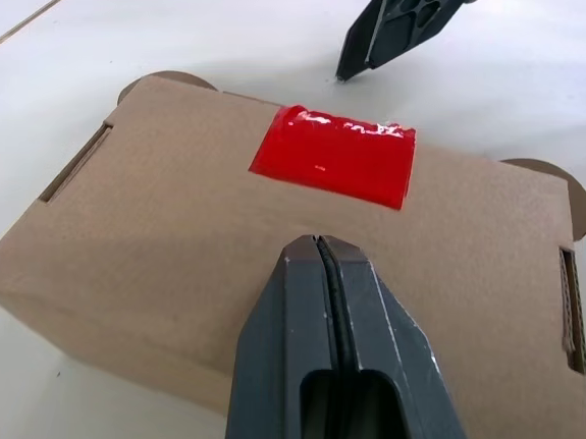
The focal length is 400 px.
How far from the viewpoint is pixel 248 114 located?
129mm

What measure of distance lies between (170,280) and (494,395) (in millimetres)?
74

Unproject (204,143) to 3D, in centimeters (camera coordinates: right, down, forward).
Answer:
(-2.6, -2.3, 11.8)

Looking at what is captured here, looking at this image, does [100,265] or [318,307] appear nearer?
[318,307]

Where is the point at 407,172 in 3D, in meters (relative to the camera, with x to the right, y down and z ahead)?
(0.033, -0.014, 0.117)

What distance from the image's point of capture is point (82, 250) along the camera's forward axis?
0.310ft

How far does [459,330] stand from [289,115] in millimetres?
81

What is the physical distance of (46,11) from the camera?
0.285m

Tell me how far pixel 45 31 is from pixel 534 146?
314 mm

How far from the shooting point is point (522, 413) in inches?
3.15

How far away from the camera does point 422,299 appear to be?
0.094 m

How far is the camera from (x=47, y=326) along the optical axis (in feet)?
0.340

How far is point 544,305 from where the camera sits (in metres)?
0.095

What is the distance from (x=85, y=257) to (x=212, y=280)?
0.031 m

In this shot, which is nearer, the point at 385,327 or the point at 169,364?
the point at 385,327

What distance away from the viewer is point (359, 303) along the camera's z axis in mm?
68

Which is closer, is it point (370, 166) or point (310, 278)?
point (310, 278)

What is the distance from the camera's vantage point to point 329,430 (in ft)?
0.205

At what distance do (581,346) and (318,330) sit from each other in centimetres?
7.0

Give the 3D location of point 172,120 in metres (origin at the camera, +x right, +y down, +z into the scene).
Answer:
(-0.037, -0.030, 0.123)
